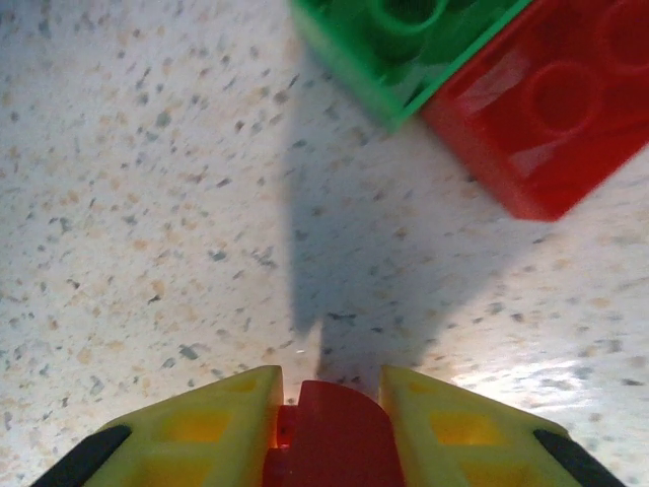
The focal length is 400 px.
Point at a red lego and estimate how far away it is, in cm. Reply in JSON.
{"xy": [544, 114], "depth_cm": 6.9}
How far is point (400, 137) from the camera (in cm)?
9.2
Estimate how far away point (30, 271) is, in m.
0.101
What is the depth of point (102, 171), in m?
0.097
